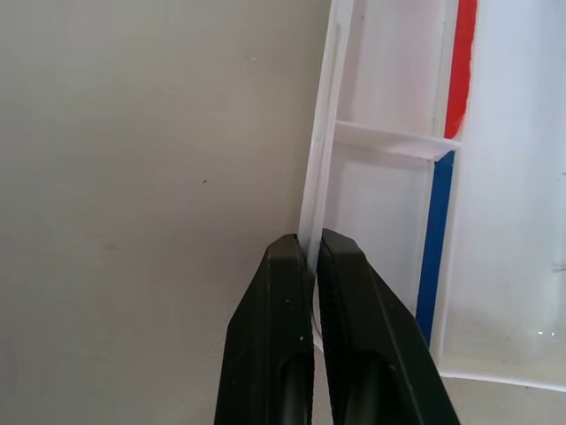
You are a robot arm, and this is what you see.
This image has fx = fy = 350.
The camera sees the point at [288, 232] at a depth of 0.109 m.
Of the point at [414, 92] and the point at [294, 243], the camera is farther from the point at [414, 92].
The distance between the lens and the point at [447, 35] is 0.116 m.
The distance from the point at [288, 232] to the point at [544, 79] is 0.101 m.
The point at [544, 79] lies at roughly 0.117 m from the camera.
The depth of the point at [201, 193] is 0.106 m.
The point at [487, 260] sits 0.112 m from the camera.
